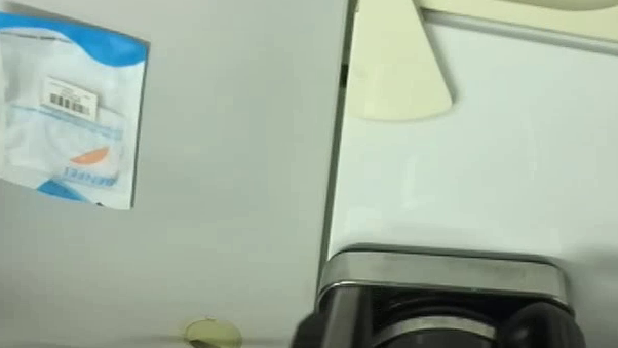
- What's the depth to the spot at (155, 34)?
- About 71 centimeters
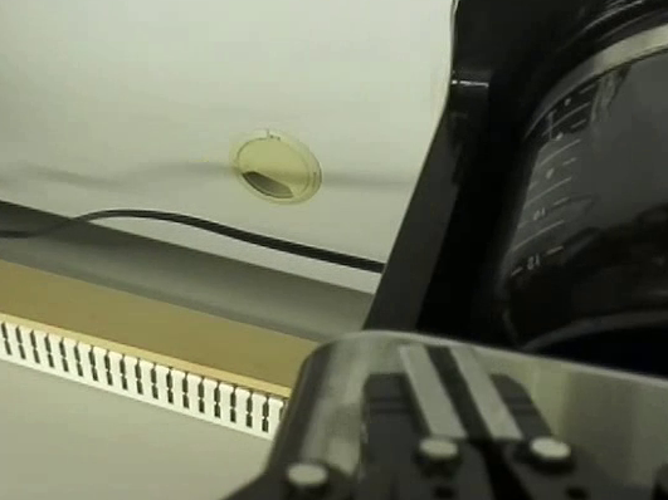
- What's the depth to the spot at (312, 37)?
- About 63 centimeters
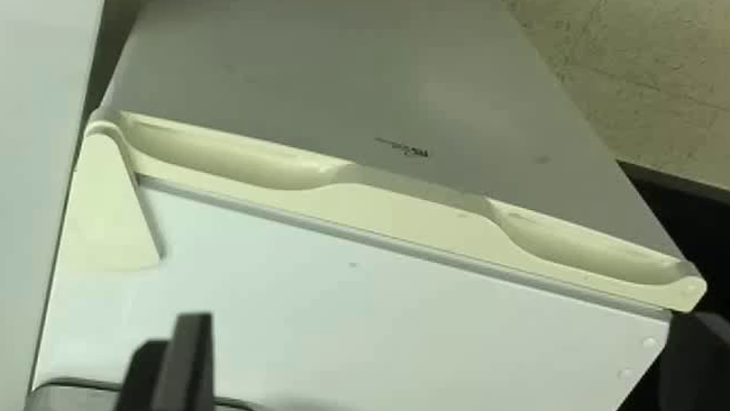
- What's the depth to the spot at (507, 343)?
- About 66 centimeters
